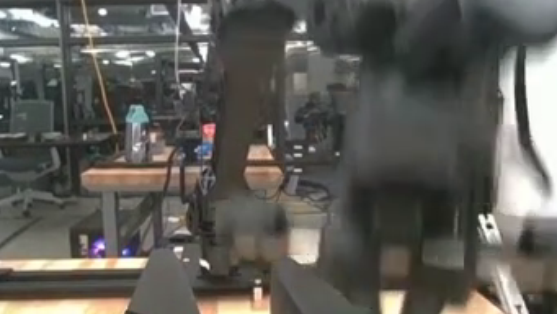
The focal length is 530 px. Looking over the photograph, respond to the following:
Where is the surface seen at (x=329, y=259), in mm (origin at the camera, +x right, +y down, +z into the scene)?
(25, 51, 267)

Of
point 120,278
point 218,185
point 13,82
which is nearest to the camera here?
point 218,185

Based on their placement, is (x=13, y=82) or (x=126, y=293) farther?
(x=13, y=82)

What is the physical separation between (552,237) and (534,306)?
612 mm

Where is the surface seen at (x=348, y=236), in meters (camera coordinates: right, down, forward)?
(0.035, 0.040, 0.268)

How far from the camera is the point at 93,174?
1.931 metres

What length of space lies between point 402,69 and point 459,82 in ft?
0.102

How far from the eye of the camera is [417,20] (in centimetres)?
27.2

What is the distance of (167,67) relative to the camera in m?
4.348

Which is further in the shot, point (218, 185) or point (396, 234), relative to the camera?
point (218, 185)

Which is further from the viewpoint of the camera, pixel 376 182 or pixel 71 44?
pixel 71 44

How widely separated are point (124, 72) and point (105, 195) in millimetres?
2541

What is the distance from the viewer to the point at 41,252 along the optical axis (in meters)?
3.237

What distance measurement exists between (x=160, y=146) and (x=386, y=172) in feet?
6.928

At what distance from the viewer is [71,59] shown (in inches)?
167.88

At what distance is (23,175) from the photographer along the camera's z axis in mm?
3872

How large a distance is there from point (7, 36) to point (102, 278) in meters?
4.153

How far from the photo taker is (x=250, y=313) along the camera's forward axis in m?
0.672

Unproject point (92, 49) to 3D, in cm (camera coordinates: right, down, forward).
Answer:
(-152.8, -87.5, 427.2)

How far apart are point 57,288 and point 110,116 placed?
11.914 ft

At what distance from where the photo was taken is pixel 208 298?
0.722 m

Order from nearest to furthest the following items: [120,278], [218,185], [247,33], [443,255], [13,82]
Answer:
[443,255] < [247,33] < [218,185] < [120,278] < [13,82]

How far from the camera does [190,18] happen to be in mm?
4382
